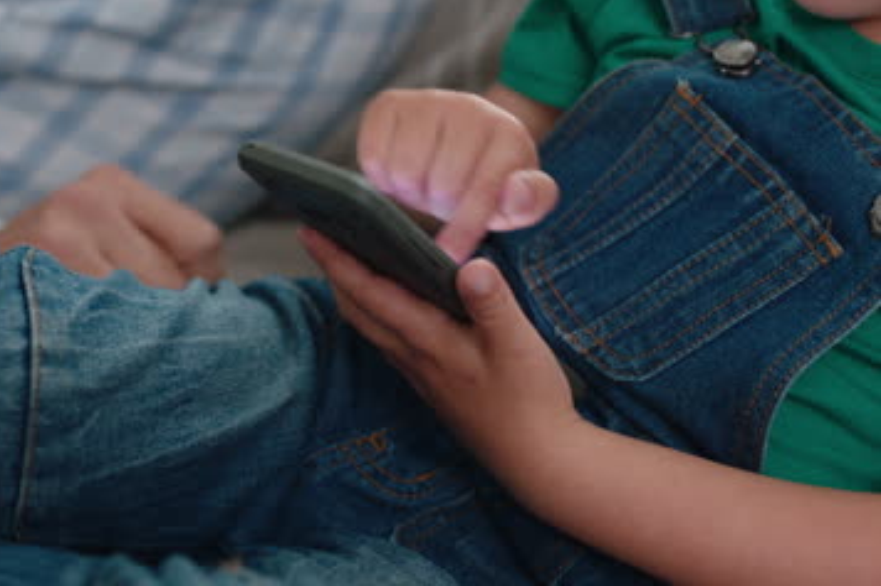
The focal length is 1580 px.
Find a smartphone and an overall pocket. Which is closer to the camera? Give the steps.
Smartphone: pixel (357, 221), depth ≈ 71.7 cm
Overall pocket: pixel (671, 246), depth ≈ 82.6 cm
Compare the depths: 71.7 < 82.6
Closer: smartphone
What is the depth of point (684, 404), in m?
0.81
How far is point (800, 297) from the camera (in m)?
0.79
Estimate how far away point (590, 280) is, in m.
0.84
